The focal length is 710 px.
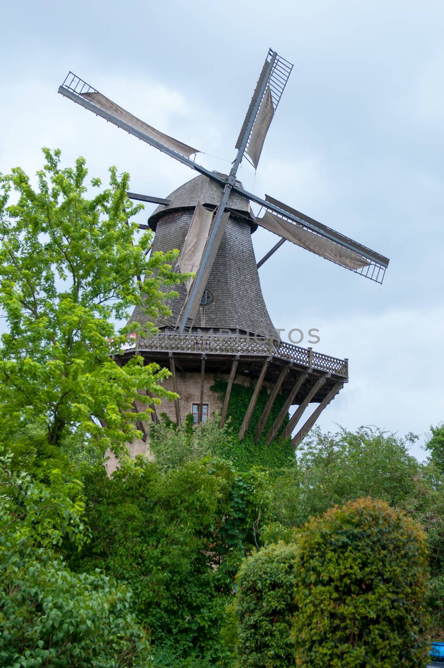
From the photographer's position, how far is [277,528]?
1385 centimetres

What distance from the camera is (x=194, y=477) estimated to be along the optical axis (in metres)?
14.0

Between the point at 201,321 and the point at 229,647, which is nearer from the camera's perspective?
the point at 229,647

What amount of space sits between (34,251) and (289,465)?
45.8ft

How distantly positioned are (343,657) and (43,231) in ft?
36.1

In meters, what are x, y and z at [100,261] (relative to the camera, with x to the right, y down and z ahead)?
(-2.59, -1.53, 15.02)

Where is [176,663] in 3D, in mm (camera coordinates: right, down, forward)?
(-794, 5748, 12289)

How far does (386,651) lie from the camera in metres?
7.26

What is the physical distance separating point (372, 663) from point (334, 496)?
9.67 metres

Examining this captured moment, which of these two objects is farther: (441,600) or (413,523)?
(441,600)

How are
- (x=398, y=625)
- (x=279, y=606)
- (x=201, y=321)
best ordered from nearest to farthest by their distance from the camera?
(x=398, y=625)
(x=279, y=606)
(x=201, y=321)

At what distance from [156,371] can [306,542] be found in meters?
15.8

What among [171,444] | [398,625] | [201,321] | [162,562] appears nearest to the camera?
[398,625]

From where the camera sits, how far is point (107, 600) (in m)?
7.43

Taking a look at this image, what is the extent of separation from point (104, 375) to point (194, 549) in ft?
12.4

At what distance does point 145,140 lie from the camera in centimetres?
2794

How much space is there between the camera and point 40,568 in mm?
7168

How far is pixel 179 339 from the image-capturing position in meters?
23.8

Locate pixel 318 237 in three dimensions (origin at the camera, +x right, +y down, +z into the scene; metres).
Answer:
(4.01, -4.04, 29.44)

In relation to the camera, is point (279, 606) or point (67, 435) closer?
point (279, 606)

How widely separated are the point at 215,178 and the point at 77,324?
16.3 m

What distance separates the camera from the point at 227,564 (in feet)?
46.5

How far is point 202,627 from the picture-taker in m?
13.8
